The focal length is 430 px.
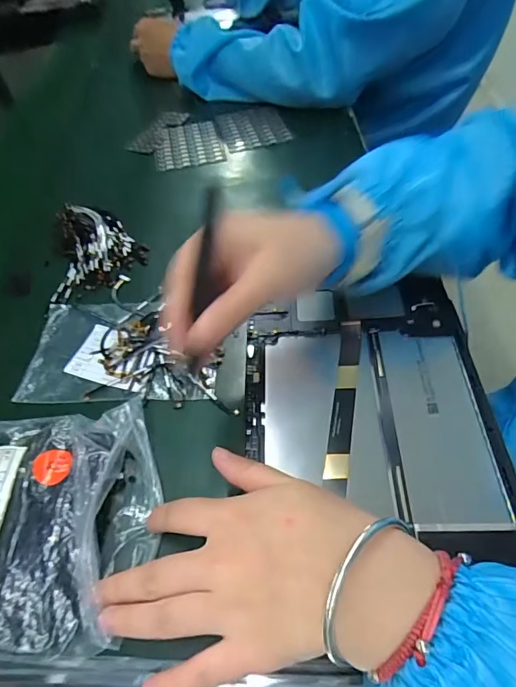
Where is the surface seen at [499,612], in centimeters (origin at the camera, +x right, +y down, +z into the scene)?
(9.0, 10.0, 16.0)

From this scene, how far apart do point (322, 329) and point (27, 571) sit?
9.29 inches

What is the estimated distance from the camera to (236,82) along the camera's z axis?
0.584m

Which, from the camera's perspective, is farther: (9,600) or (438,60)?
(438,60)

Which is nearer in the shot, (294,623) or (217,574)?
(294,623)

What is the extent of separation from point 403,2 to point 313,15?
0.320 ft

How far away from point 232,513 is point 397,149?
0.236 m

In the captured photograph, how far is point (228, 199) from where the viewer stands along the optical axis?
1.534ft

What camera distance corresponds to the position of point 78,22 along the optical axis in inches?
35.78

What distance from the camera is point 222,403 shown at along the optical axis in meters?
0.312

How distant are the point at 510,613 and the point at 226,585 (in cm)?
11.2

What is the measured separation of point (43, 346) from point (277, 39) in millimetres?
464

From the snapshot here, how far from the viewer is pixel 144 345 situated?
347 mm

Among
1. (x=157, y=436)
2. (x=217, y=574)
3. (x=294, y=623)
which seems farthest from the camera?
(x=157, y=436)

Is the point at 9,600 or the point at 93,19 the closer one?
the point at 9,600

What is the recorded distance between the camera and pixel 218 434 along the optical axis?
0.997ft

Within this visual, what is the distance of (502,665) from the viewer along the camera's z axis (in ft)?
0.486

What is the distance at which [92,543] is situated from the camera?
246 mm

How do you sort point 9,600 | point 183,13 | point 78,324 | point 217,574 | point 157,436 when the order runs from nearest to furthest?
1. point 217,574
2. point 9,600
3. point 157,436
4. point 78,324
5. point 183,13

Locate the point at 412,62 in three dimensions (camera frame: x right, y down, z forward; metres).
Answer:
(0.198, -0.361, 0.552)

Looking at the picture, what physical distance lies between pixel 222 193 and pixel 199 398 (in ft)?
0.854

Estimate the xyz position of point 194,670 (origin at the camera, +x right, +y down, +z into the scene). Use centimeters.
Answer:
(-2.8, 14.1, 18.5)

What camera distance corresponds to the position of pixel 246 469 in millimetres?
235
